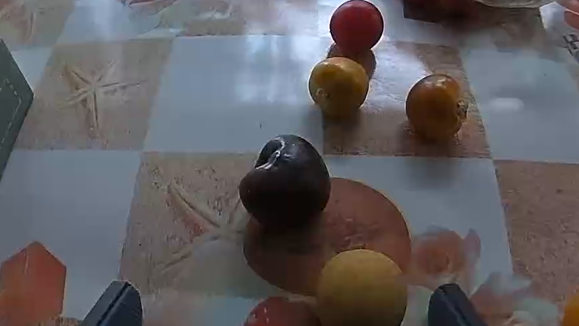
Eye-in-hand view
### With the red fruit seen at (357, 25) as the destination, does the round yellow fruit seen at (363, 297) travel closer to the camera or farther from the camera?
farther

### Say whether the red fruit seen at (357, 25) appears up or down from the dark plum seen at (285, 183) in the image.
up

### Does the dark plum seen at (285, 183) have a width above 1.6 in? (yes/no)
no

